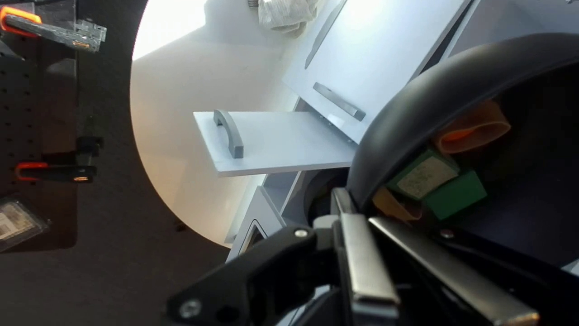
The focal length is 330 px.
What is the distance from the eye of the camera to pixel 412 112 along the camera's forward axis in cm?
12.9

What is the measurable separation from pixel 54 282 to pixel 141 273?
1.273 feet

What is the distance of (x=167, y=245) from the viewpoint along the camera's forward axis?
1792 mm

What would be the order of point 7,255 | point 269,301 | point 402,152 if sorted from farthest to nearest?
point 7,255 → point 402,152 → point 269,301

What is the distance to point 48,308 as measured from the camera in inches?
66.54

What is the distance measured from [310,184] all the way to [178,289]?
1676 millimetres

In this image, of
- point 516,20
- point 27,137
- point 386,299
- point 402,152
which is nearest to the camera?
point 386,299

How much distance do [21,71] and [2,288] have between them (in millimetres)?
1604

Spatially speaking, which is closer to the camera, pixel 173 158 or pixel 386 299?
pixel 386 299

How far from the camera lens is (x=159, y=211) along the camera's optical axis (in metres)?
1.668

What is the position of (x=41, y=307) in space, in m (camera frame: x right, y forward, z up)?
(-1.257, 1.671, -0.714)

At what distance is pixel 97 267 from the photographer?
168.6cm

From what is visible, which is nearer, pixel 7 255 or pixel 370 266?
pixel 370 266

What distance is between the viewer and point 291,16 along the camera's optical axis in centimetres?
62.8

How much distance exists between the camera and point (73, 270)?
164.1 centimetres

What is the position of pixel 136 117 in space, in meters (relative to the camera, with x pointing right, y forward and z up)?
(-0.311, 0.666, 0.096)

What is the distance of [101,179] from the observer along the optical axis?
1.472 metres

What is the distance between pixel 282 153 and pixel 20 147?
1.347ft

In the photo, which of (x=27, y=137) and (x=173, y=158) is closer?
(x=27, y=137)

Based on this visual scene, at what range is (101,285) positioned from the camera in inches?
68.88

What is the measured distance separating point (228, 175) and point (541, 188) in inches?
11.85

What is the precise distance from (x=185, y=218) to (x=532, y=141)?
30.22 inches

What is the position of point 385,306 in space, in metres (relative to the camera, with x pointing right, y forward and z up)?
(0.020, 0.072, -0.031)
